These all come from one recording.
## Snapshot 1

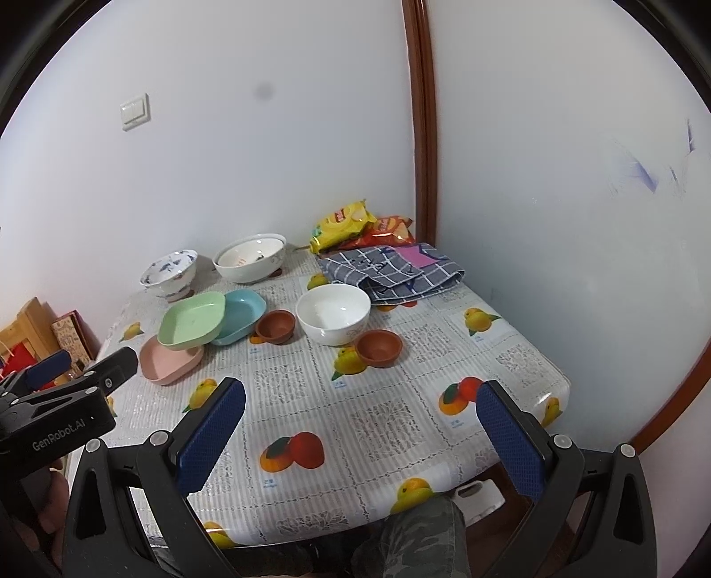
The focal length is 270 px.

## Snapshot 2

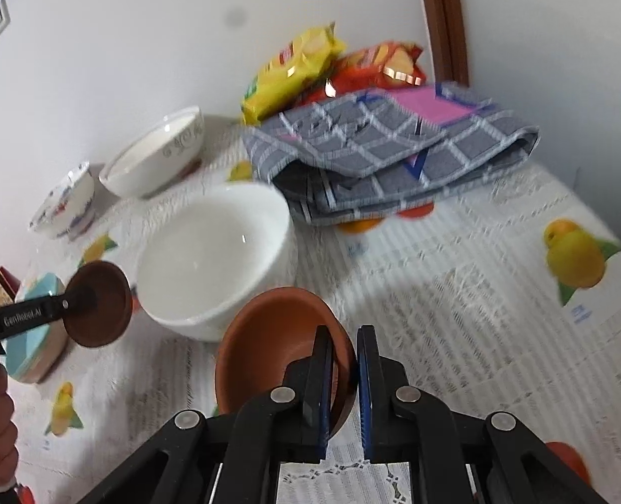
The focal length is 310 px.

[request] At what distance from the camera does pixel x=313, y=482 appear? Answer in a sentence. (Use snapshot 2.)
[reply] Pixel x=313, y=482 sits about 135 millimeters away.
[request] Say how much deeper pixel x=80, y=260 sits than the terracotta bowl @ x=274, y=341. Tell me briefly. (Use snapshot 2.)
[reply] 239 millimeters, approximately.
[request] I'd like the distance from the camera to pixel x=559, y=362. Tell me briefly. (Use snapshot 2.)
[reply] Estimated at 128 millimeters.
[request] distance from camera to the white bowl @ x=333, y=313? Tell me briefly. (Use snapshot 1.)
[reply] 490 millimeters from the camera.
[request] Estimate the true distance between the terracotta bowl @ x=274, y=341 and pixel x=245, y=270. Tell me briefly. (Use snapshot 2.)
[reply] About 117 millimeters, straight-line.
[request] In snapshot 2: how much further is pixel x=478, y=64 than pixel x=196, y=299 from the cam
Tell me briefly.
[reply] Looks like 186 millimeters.
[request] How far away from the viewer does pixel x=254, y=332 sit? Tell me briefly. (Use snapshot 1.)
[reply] Close to 483 millimeters.
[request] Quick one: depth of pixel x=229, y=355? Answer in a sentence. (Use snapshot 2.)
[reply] I'd say 126 millimeters.
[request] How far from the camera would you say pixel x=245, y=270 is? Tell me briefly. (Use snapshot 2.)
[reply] Depth: 247 millimeters.
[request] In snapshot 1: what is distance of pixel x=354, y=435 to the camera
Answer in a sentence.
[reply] Pixel x=354, y=435 sits about 318 millimeters away.
